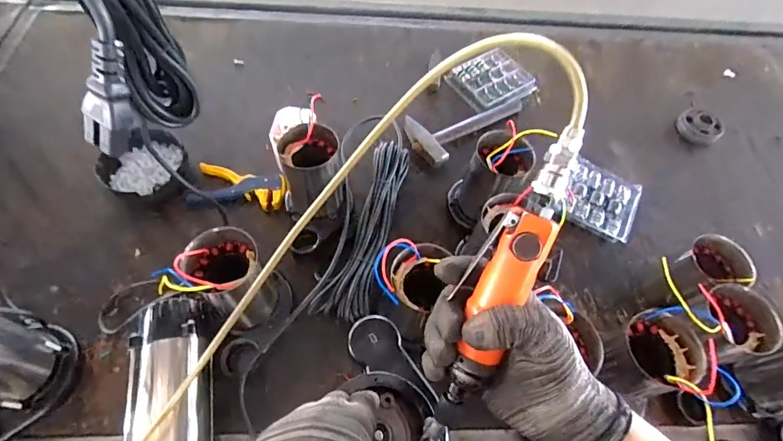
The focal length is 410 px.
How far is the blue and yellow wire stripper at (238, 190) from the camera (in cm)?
75.9
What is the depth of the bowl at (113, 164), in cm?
76.3
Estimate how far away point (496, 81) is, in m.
0.948
